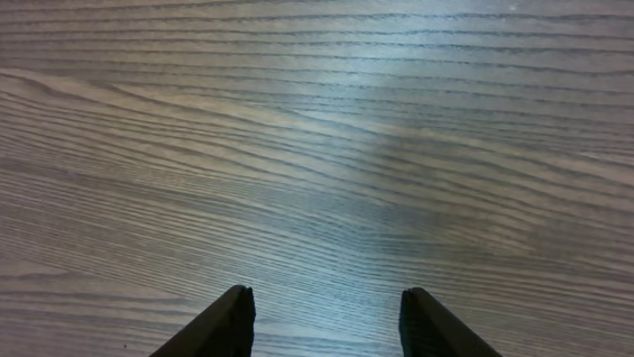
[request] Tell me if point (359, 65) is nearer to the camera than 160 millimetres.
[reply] nope
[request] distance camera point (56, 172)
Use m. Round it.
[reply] Estimated at 0.29 metres.
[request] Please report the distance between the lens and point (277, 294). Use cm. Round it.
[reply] 28 centimetres or so.
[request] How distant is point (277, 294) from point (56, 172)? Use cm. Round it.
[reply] Around 20 centimetres, point to point.
